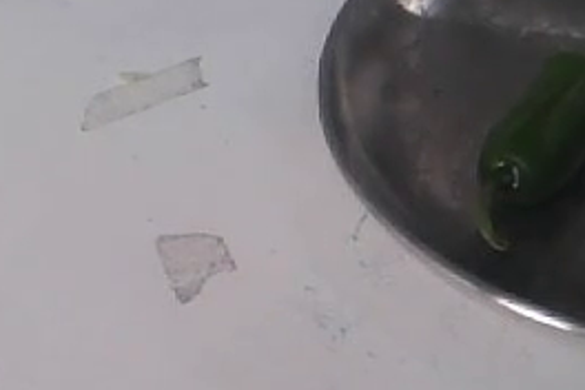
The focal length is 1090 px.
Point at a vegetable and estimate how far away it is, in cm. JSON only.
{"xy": [548, 131], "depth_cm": 30.6}
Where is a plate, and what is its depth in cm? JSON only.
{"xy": [360, 182], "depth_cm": 32.8}
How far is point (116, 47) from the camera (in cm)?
43.4
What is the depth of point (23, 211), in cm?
36.5
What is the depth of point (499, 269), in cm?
30.0
